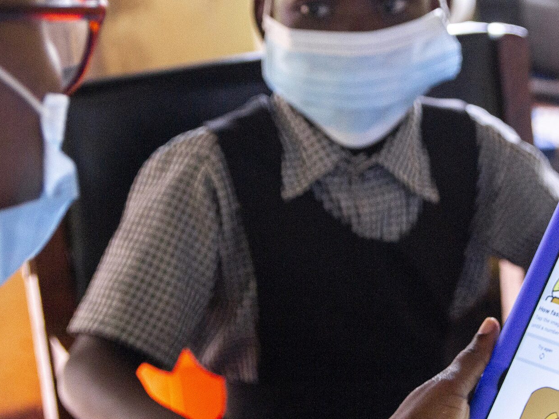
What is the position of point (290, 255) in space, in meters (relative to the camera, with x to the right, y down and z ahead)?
(0.01, 0.05, 1.17)

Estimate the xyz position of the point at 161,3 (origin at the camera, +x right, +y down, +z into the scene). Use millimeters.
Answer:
(-258, -454, 2353)

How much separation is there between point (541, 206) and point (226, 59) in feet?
1.55

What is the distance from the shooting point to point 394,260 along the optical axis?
1.19 meters

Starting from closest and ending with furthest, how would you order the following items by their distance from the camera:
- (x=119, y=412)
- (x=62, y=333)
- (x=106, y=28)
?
(x=119, y=412), (x=62, y=333), (x=106, y=28)

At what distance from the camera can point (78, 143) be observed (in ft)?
4.34

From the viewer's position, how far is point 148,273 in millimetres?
1094

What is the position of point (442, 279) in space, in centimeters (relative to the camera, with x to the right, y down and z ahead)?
(19, 8, 122)

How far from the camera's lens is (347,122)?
1189 mm

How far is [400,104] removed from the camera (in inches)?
47.0

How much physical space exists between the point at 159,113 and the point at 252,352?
341 mm

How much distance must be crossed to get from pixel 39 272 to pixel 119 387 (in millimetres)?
306

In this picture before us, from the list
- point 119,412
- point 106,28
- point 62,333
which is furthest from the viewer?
point 106,28

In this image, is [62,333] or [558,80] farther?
[558,80]

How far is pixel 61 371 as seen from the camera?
1102 millimetres

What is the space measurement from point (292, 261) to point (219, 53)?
52.2 inches

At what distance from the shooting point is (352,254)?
1.18 meters

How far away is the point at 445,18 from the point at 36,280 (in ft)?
1.93

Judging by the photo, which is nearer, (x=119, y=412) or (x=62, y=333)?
(x=119, y=412)

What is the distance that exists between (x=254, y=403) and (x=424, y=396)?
44cm

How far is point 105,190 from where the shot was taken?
1.33 metres

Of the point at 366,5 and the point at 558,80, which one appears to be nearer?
the point at 366,5

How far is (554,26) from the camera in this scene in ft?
7.75
